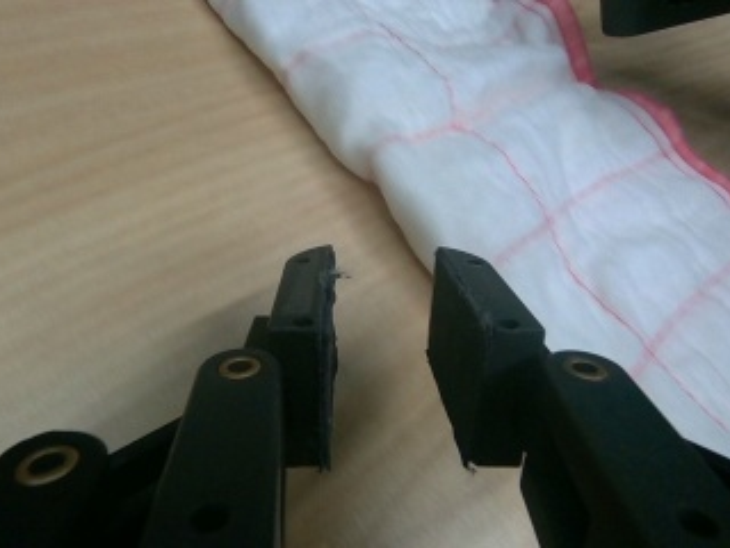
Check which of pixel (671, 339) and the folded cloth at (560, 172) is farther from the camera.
folded cloth at (560, 172)
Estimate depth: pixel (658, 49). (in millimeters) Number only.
264
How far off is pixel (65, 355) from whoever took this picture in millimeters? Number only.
105
